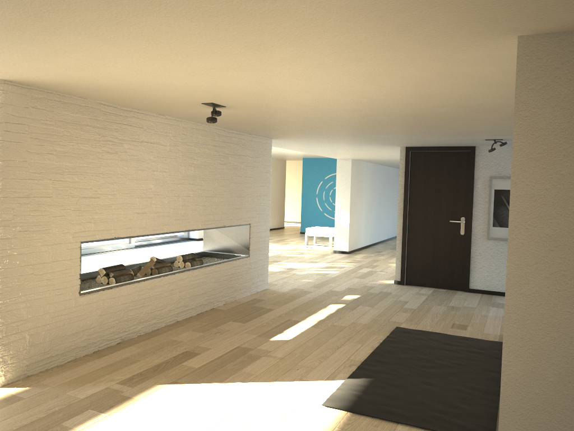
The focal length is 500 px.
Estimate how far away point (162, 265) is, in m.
5.041
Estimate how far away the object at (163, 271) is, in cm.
503.5
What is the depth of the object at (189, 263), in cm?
554.5
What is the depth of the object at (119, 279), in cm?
452.1
